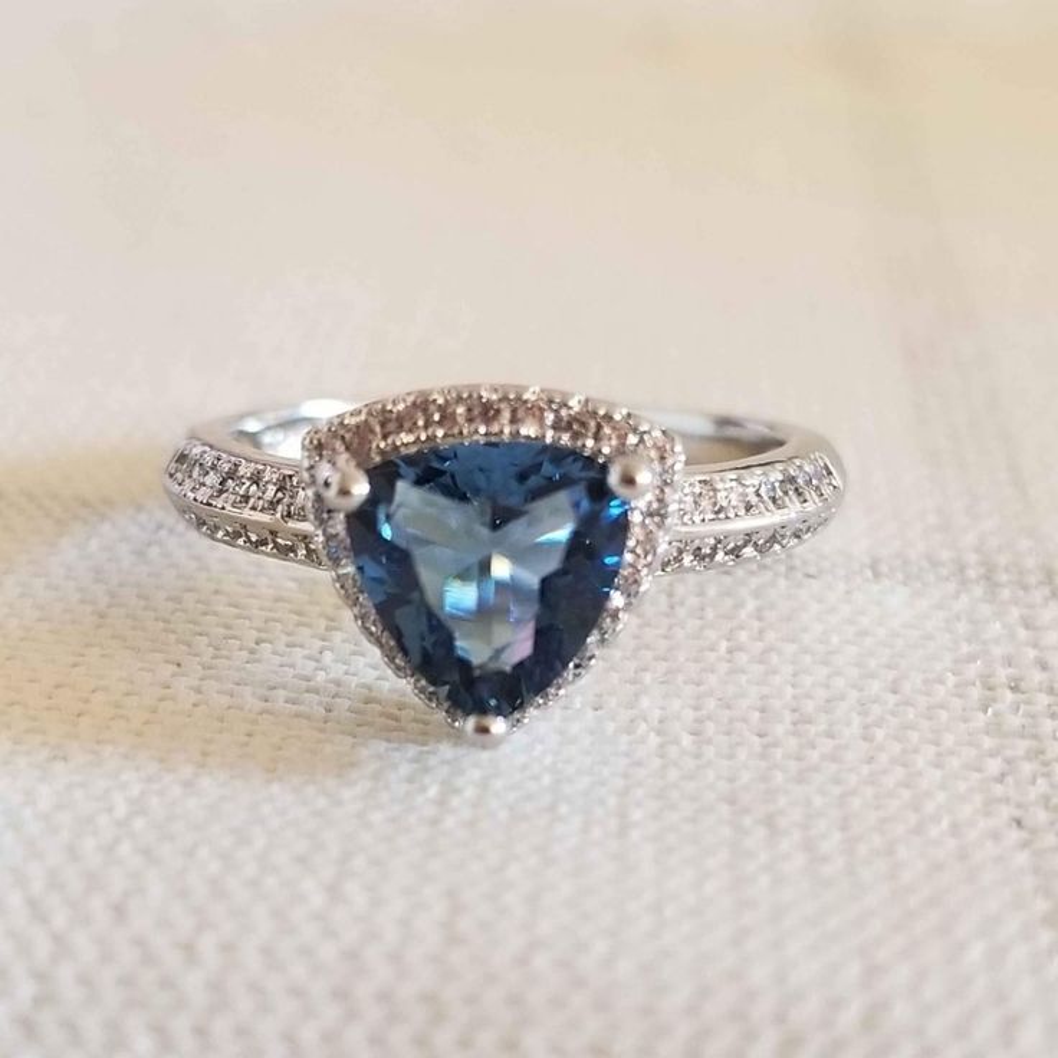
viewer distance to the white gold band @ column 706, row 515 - 0.06 m
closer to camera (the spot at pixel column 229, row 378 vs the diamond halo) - the diamond halo
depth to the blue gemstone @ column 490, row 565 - 0.06 m
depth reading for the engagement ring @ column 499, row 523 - 0.06 m
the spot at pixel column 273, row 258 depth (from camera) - 0.09 m
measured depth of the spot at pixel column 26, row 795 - 0.05 m
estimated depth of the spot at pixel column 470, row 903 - 0.05 m
